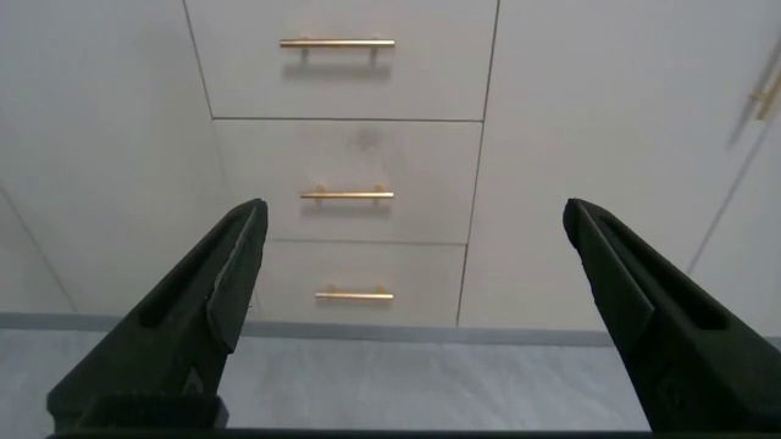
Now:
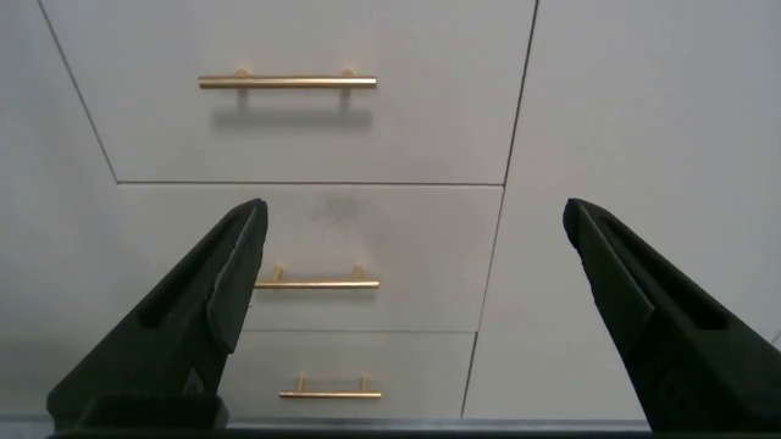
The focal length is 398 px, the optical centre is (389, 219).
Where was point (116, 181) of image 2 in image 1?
[212, 117]
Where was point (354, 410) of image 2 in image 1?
[371, 317]
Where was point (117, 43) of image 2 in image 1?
[228, 17]
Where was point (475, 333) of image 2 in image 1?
[465, 245]
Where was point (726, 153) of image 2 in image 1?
[641, 98]
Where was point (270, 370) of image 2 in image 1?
[308, 276]
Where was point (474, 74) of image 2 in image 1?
[459, 39]
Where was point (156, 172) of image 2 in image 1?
[242, 109]
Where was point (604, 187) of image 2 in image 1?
[555, 123]
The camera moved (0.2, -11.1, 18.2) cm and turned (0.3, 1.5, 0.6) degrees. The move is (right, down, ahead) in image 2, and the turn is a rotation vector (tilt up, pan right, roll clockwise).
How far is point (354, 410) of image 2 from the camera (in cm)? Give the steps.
Same point in image 1: (371, 317)
Lens distortion: small
Without the rotation = (371, 317) rotated by (-0.3, -1.5, -0.6) degrees = (362, 320)
Shift in y = 320 - 410 = -90 px
Pixels from centre = 320 - 219 = 101 px
Depth = (focal length · move down - pixels from centre · move ahead) / shift = (398 · (-11.1) - 101 · 18.2) / (-90) = (-4417.8 - 1838.2) / (-90) = -6256 / (-90) = 69.5 cm
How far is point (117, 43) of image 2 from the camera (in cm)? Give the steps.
Same point in image 1: (228, 17)
Lens distortion: small
Without the rotation = (228, 17) rotated by (-0.3, -1.5, -0.6) degrees = (214, 19)
Shift in x = 214 - 117 = 97 px
Pixels from centre = 214 - 389 = -175 px
Depth = (focal length · move right - pixels from centre · move ahead) / shift = (398 · 0.2 - (-175) · 18.2) / 97 = (79.6 - (-3185)) / 97 = 3264.6 / 97 = 33.7 cm
